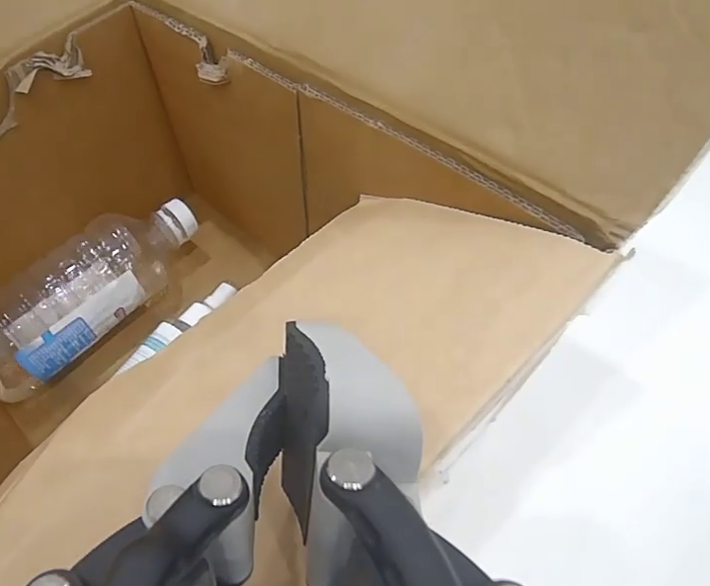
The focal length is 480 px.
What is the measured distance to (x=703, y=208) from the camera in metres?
0.40

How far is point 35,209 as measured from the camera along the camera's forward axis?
0.30 m

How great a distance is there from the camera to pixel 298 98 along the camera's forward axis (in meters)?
0.23

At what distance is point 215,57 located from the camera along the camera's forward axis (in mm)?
266

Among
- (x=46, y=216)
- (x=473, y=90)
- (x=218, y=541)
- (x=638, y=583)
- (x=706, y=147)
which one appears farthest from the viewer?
(x=46, y=216)

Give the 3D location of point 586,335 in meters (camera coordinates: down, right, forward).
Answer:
(0.029, 0.154, 0.336)

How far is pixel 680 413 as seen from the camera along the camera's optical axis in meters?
0.30

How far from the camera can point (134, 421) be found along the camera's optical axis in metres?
0.16

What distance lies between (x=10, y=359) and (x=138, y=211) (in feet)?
0.49

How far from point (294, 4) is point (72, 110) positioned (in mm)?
163

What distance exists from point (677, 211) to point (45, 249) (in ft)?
1.56

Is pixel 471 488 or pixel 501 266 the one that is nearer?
pixel 501 266

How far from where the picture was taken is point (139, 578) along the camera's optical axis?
6.0 cm

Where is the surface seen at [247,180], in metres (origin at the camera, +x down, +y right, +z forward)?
(-0.073, -0.073, 0.316)

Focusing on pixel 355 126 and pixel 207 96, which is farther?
pixel 207 96

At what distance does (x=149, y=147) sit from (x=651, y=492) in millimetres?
399

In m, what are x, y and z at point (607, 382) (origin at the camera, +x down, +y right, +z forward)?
(0.058, 0.161, 0.316)

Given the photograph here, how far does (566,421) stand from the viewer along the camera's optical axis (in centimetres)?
30.1

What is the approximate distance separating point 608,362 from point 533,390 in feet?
0.18

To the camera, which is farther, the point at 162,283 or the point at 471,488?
the point at 162,283

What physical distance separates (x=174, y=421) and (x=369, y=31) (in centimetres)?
17.8

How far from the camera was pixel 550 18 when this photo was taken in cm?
18.3

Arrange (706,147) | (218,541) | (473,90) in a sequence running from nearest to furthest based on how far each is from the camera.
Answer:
(218,541)
(706,147)
(473,90)
